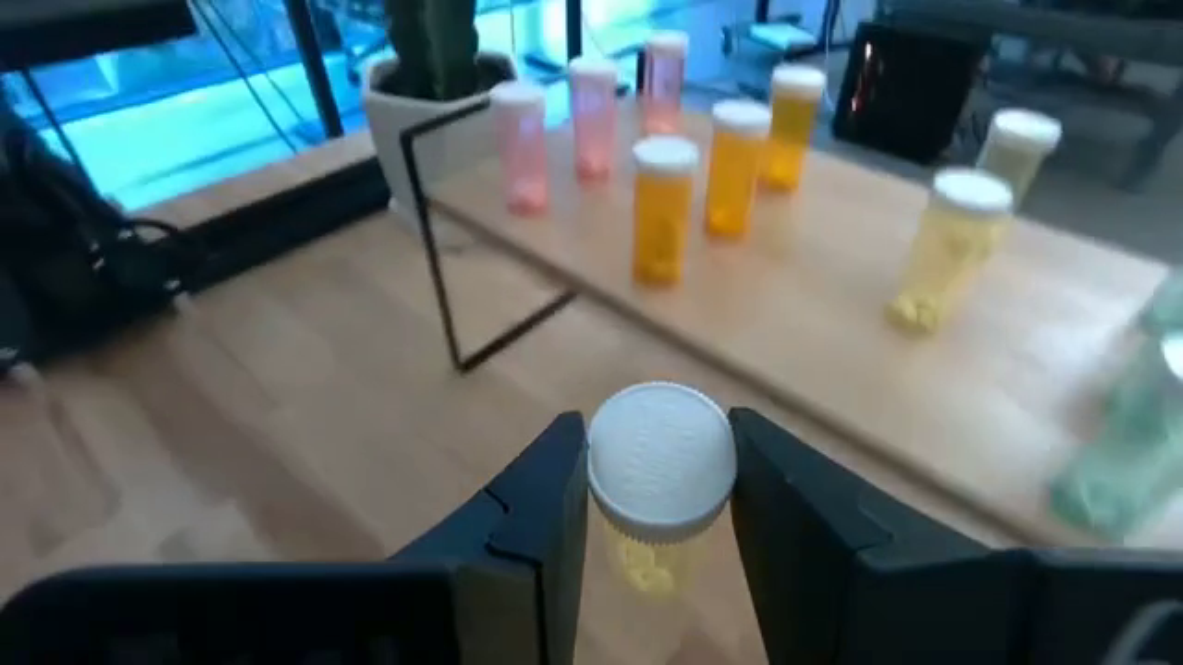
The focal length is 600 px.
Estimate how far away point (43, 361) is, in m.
0.429
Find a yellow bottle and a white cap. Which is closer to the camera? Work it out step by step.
Yellow bottle: at (967, 213), depth ≈ 21.1 cm
White cap: at (658, 431), depth ≈ 9.9 cm
Compare the depths: 9.9 < 21.1
Closer to the camera: white cap
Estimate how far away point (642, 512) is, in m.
0.092
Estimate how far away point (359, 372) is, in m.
0.432
